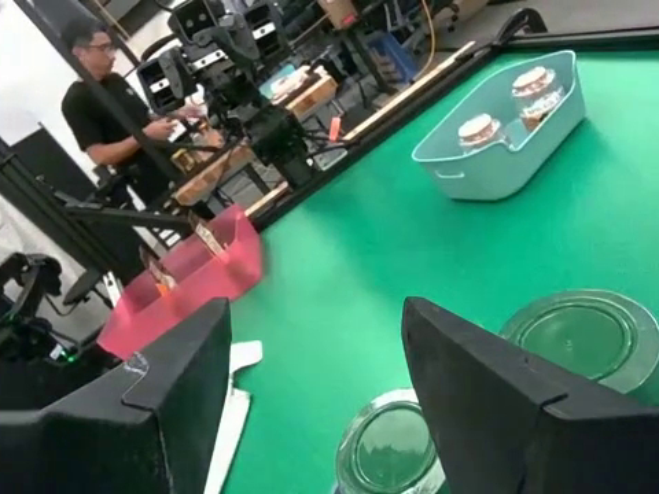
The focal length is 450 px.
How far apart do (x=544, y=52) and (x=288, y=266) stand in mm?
446

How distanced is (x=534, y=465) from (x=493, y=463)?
0.010 metres

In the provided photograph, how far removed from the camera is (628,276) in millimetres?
281

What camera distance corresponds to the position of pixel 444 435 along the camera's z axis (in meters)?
0.090

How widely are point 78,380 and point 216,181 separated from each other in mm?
1113

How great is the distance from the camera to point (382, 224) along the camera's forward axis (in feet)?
1.703

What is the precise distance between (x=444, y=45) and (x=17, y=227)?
412.9 cm

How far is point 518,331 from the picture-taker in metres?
0.152

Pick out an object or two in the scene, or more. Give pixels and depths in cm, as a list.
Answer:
- greenish jars [596, 342]: 13.4 cm

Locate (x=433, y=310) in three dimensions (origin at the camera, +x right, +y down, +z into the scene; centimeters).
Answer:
(2.2, 1.4, 9.9)

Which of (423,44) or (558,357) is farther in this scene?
(423,44)

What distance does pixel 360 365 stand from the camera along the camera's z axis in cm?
35.8

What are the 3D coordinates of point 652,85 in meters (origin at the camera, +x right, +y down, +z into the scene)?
(0.280, -0.141, 0.415)

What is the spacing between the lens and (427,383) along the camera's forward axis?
0.096 meters

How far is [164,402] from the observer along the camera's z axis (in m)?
0.058

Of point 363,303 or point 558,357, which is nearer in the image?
point 558,357

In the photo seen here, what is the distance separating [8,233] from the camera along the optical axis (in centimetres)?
295.4

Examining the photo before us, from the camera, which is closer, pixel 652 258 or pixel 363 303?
pixel 652 258
